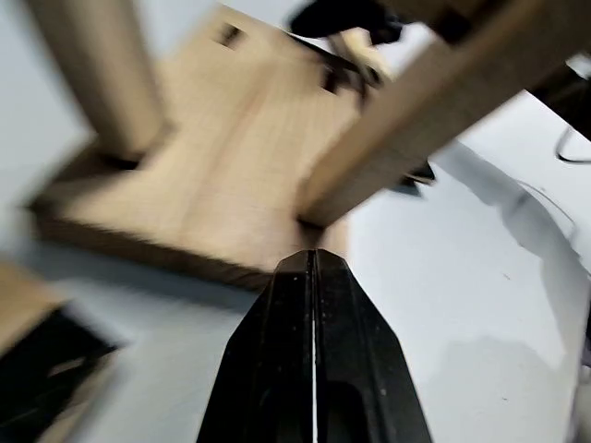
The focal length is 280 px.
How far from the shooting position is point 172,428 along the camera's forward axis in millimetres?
97

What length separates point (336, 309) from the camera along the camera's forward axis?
65 millimetres

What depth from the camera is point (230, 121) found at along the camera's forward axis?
159 millimetres

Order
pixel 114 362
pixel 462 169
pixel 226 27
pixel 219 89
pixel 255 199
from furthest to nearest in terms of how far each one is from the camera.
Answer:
pixel 462 169 → pixel 226 27 → pixel 219 89 → pixel 255 199 → pixel 114 362

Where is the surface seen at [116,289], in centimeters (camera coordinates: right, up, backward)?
(-7.4, -2.0, -11.1)

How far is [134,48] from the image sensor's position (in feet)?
0.318

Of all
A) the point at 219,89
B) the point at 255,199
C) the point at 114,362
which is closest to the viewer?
the point at 114,362

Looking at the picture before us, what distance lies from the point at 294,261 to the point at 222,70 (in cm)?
16.2

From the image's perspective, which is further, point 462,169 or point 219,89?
point 462,169

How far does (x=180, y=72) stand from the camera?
16.9 centimetres

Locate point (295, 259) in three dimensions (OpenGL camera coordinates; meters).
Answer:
(-0.003, -0.006, -0.089)

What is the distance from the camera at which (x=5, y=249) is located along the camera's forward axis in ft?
0.343

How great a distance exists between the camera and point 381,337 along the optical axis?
2.39 inches

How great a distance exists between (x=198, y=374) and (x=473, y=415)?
0.131 m

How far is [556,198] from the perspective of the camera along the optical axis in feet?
1.012

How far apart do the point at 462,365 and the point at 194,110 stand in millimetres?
200

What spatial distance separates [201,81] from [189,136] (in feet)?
0.174

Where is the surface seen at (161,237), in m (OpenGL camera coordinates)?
(-0.057, 0.001, -0.111)

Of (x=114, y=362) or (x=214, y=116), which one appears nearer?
(x=114, y=362)

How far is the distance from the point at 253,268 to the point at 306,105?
0.134 m

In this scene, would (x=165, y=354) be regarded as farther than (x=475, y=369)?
No

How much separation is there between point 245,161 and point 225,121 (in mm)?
32

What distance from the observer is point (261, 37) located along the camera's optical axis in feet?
0.748
